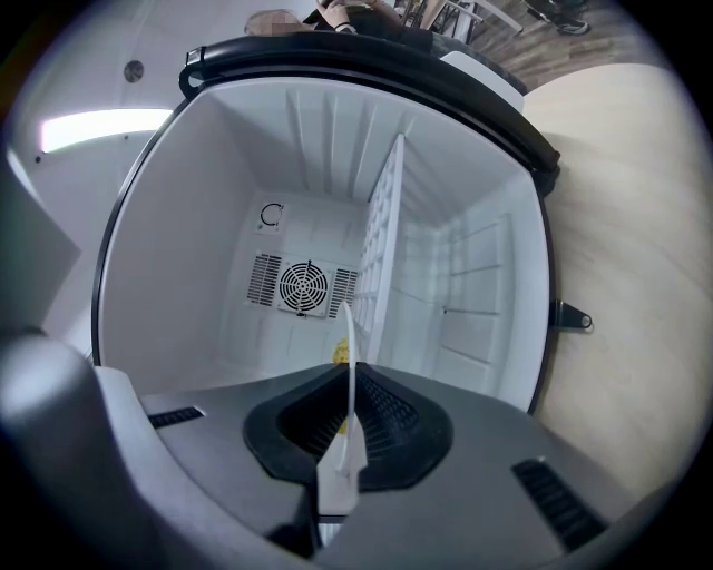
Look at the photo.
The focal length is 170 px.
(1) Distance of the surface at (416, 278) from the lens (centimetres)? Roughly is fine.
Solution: 32 cm
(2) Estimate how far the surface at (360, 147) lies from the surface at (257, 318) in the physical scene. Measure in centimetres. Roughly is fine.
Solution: 31 cm
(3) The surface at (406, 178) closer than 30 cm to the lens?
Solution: yes
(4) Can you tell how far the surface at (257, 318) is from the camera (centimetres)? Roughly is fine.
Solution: 27 cm
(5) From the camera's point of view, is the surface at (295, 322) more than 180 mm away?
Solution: yes
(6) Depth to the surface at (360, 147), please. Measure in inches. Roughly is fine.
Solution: 7 in
